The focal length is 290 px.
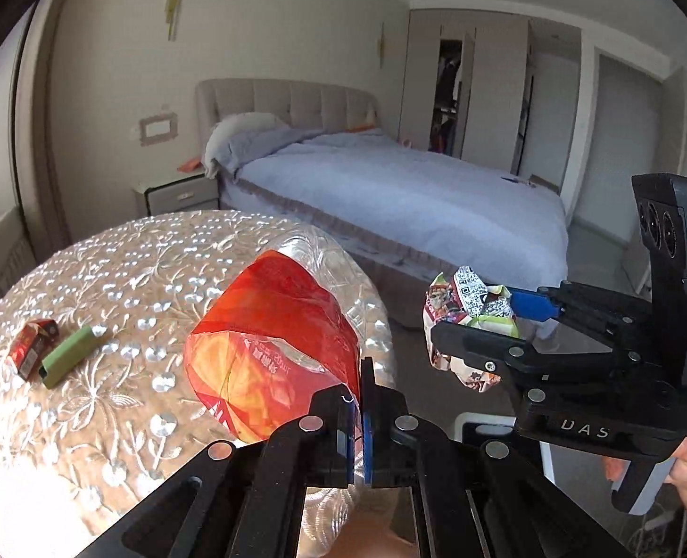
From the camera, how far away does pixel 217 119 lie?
5.221 feet

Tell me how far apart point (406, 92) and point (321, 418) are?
3923 millimetres

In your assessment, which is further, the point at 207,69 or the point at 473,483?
the point at 207,69

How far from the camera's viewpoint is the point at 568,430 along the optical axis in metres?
0.07

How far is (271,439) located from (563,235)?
1179 mm

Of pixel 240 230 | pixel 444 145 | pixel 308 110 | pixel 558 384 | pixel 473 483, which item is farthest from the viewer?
pixel 444 145

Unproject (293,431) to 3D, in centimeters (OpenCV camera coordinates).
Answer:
(-1.4, 4.1, 7.1)

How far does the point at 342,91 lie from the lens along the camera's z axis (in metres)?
2.36

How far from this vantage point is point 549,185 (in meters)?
3.13

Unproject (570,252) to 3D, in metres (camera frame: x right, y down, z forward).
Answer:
(1.992, -0.274, 1.979)

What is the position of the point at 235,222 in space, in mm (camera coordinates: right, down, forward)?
(-212, -114, 539)

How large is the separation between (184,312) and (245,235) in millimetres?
212

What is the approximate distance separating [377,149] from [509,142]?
173.5 centimetres

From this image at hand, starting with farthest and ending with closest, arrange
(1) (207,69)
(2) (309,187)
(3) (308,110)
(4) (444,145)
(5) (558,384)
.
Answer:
(4) (444,145), (3) (308,110), (1) (207,69), (2) (309,187), (5) (558,384)

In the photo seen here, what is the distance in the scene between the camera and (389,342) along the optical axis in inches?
10.84

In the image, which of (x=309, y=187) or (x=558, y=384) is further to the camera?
(x=309, y=187)

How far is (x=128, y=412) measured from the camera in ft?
0.59

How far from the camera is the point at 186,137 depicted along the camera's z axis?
5.255 feet

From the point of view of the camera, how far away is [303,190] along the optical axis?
1186 mm

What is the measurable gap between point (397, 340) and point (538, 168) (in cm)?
378.1

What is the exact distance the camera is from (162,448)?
0.16 metres

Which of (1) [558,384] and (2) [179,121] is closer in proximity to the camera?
(1) [558,384]

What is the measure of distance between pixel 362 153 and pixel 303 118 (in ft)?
2.71
